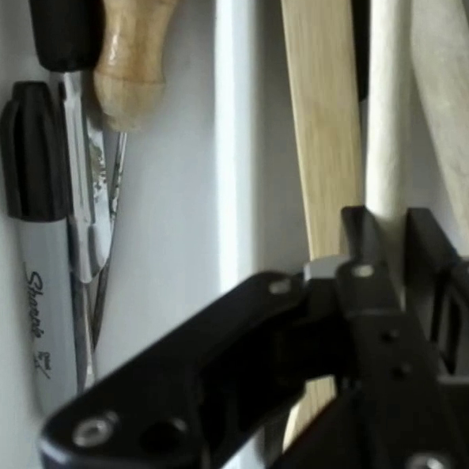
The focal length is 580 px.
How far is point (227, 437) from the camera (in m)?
0.105
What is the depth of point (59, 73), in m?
0.219
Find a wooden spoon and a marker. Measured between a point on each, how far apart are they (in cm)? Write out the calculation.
Wooden spoon: at (391, 58), depth ≈ 15.9 cm
Marker: at (44, 296), depth ≈ 22.6 cm
Difference across the image ≈ 14.4 cm
Depth difference = 22.6 - 15.9 = 6.7 cm
Distance = √(difference across the image² + depth difference²) = √(14.4² + 6.7²) = 15.9 cm
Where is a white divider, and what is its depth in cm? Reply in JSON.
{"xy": [236, 98], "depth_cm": 19.4}
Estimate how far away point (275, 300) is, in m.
0.115
